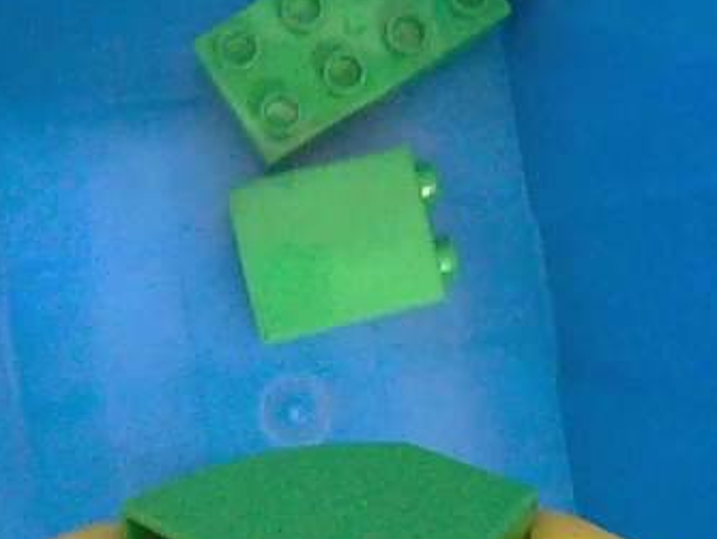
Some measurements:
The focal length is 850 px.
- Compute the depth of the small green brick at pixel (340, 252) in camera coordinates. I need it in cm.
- 16.7 centimetres
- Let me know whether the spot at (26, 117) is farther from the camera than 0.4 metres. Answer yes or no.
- no
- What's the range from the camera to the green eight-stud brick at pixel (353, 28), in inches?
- 7.1 inches
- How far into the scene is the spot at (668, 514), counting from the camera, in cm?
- 15.8 centimetres
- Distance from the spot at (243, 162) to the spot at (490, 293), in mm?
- 66 millimetres
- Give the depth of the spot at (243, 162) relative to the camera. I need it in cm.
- 19.6 centimetres
